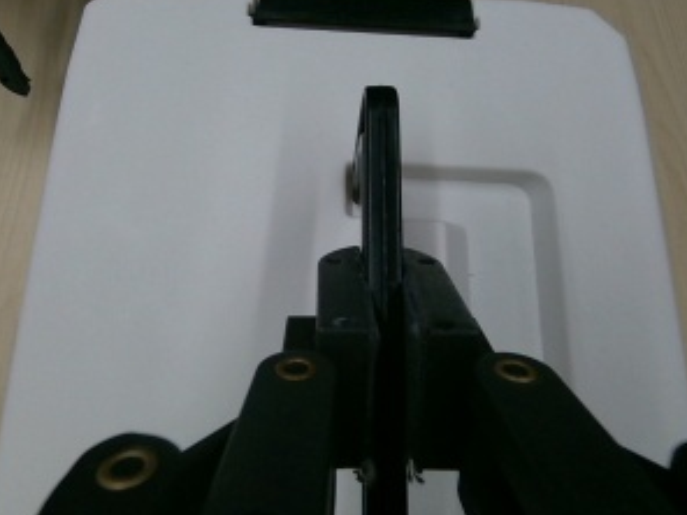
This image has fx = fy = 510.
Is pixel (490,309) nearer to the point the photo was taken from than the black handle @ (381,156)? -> no
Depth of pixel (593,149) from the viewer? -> Maybe 135 millimeters.
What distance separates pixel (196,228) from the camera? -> 116 millimeters or so.
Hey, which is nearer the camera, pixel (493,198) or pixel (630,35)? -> Going with pixel (493,198).
